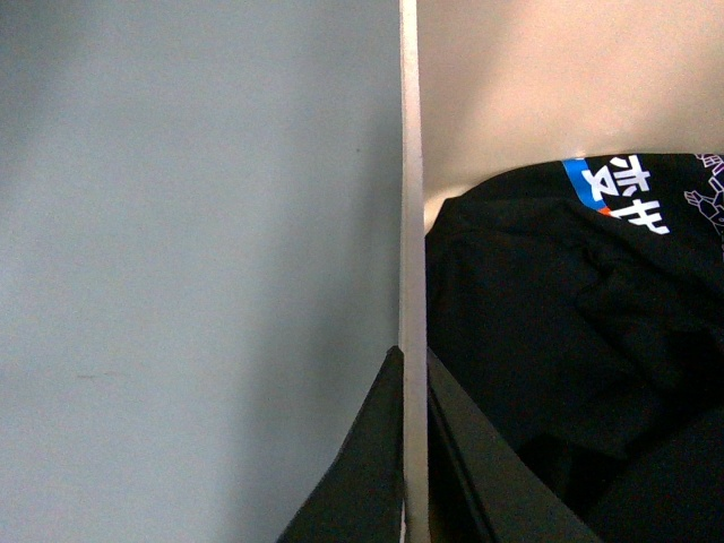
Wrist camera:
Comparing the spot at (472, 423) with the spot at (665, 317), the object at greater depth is the spot at (665, 317).
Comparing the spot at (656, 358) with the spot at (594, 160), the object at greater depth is the spot at (594, 160).
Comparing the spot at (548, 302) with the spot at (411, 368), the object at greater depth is the spot at (548, 302).
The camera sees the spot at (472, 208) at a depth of 10.3 in.
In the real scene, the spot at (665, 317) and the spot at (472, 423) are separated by 8.7 in, point to point.
